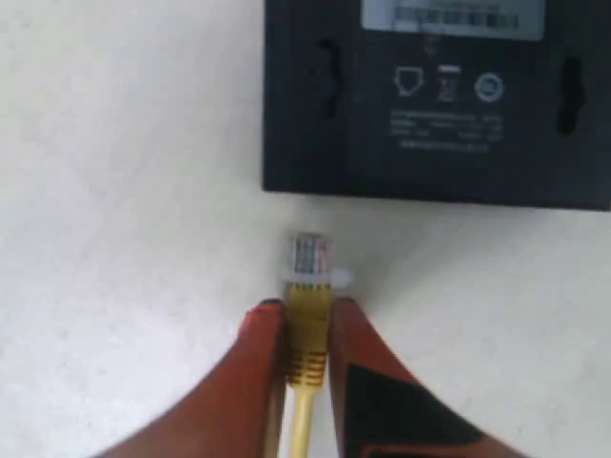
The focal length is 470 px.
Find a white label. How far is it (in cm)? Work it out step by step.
Pixel: (508, 19)
Edge pixels: (362, 20), (543, 20)
Apparent span = 543 - 362 = 181 px
Real span: about 4.0 cm
Distance from the camera = focal length * real span / apparent span = 470 * 4.0 / 181 = 10.4 cm
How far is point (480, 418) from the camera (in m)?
0.143
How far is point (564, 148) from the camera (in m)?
0.109
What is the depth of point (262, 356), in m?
0.087
